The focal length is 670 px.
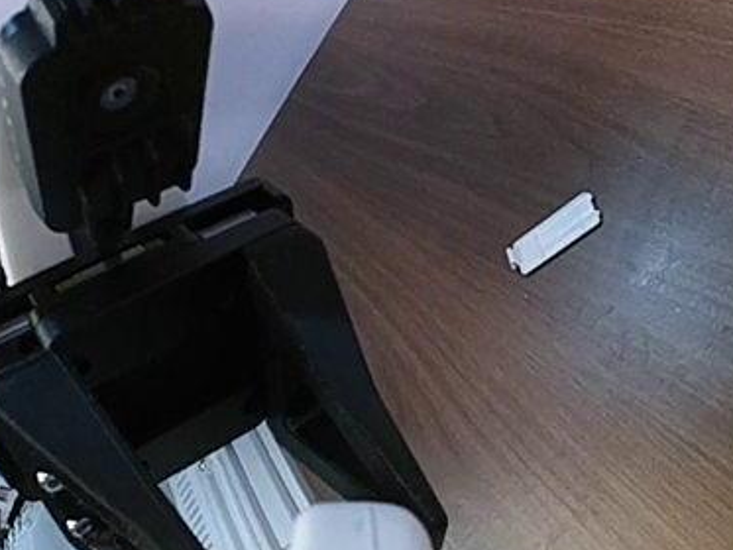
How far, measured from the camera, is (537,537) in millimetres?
305

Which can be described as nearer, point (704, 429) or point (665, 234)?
point (704, 429)

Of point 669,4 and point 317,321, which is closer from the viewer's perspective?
point 317,321

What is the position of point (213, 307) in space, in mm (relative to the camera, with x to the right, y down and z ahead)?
(-37, 8, 160)

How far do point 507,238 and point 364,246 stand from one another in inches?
5.49

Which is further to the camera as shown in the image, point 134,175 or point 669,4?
point 669,4

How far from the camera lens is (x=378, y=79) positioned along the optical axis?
0.593 metres

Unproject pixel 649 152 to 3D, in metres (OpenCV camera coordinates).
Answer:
(0.157, -0.066, 0.343)

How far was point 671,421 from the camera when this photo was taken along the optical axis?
0.916ft

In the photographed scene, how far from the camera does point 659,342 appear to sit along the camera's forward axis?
0.981 feet

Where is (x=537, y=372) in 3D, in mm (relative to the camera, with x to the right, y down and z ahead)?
(92, 52, 348)

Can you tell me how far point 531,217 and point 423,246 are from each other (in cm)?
9.0

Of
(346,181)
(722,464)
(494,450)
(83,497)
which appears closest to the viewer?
(83,497)

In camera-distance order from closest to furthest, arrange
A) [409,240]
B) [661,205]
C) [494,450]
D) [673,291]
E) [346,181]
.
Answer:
[673,291]
[661,205]
[494,450]
[409,240]
[346,181]

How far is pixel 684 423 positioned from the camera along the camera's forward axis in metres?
0.274

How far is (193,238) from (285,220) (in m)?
0.024

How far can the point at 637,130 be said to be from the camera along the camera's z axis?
354 mm

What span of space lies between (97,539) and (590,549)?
0.745 ft

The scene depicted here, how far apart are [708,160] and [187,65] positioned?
0.291 m

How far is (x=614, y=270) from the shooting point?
13.17 inches

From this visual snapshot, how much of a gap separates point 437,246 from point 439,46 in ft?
0.642

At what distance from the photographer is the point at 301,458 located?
178 mm

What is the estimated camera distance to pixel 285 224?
0.547 feet
